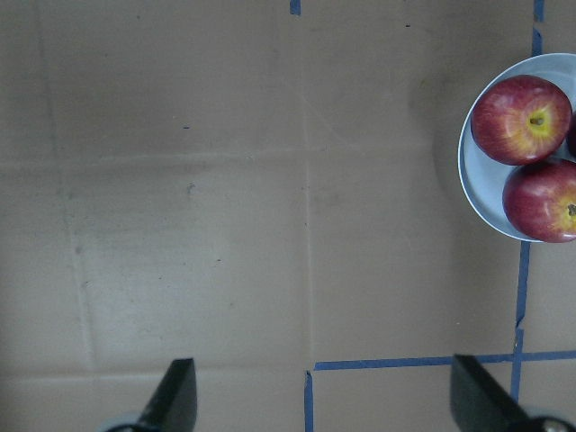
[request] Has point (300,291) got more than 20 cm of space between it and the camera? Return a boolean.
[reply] True
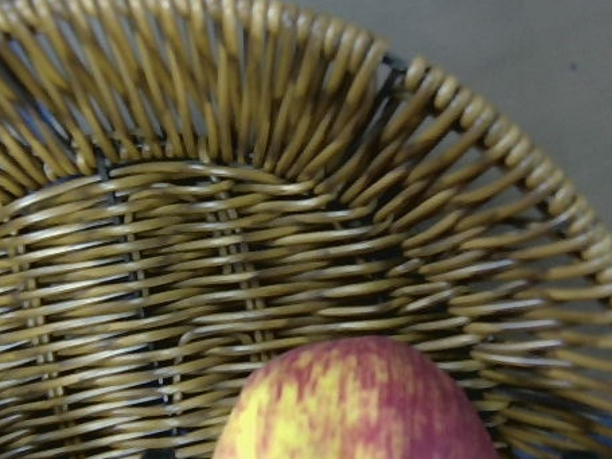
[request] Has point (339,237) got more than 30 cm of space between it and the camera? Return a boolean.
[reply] False
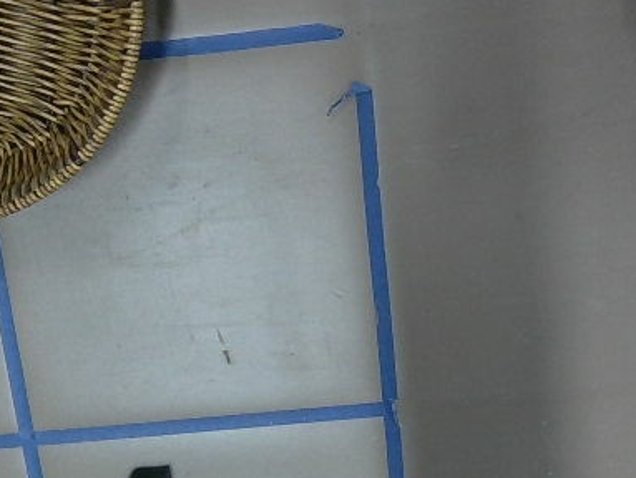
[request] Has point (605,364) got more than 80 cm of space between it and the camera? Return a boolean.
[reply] False
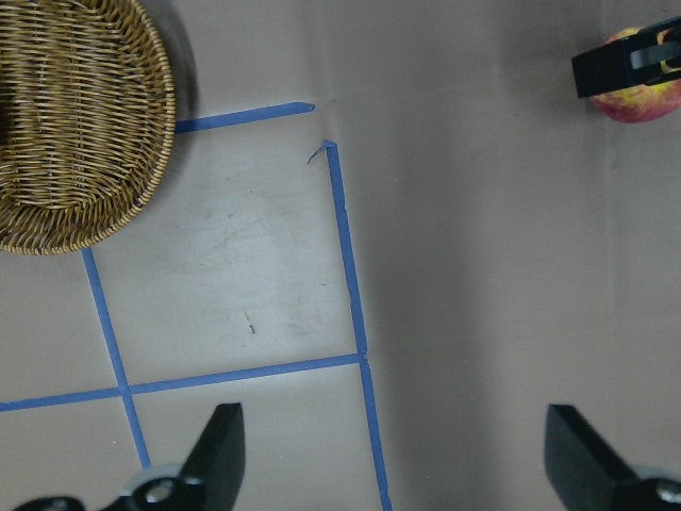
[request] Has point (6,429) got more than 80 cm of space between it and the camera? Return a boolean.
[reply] False
